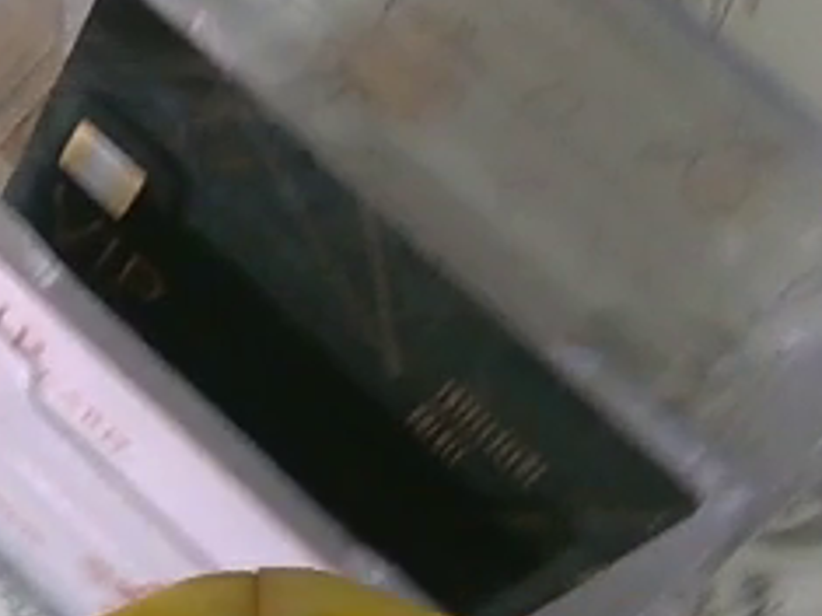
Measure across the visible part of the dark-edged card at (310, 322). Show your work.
Real span ≈ 8.5 cm
Opposite edges: (54, 92), (590, 574)
Span in pixels = sqrt((590 - 54)^2 + (574 - 92)^2) = 721 px
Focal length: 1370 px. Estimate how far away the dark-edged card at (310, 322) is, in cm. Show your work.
Distance from the camera = focal length * real span / span in pixels = 1370 * 8.5 / 721 = 16.2 cm
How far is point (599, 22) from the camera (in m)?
0.200
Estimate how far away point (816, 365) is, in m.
0.194
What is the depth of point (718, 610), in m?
0.194
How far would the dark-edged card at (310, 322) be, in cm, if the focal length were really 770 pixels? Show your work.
Distance from the camera = focal length * real span / span in pixels = 770 * 8.5 / 721 = 9.1 cm
